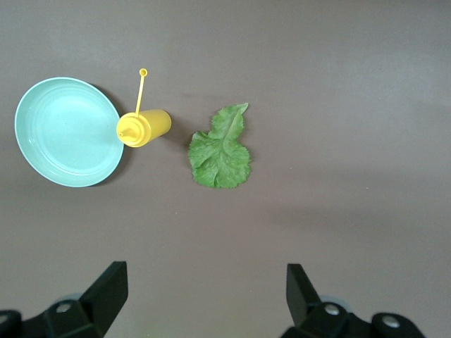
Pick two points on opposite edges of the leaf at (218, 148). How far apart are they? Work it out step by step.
Physical size: about 14.2 cm
Opposite edges: (217, 113), (220, 188)
Apparent size = sqrt((220 - 217)^2 + (188 - 113)^2) = 75 px
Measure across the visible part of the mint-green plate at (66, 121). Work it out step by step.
Physical size: about 19.9 cm
Opposite edges: (60, 77), (76, 187)
Apparent size = sqrt((76 - 60)^2 + (187 - 77)^2) = 111 px
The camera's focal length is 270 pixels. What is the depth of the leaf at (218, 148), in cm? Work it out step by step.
Distance = focal length * physical size / apparent size = 270 * 14.2 / 75 = 51.1 cm
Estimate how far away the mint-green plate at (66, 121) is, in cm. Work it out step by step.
Distance = focal length * physical size / apparent size = 270 * 19.9 / 111 = 48.4 cm
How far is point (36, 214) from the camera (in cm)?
55.8
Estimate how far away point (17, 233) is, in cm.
57.0
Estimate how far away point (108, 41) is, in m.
0.475
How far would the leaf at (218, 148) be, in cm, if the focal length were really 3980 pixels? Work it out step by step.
Distance = focal length * physical size / apparent size = 3980 * 14.2 / 75 = 753.5 cm
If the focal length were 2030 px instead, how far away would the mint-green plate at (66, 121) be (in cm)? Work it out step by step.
Distance = focal length * physical size / apparent size = 2030 * 19.9 / 111 = 363.9 cm
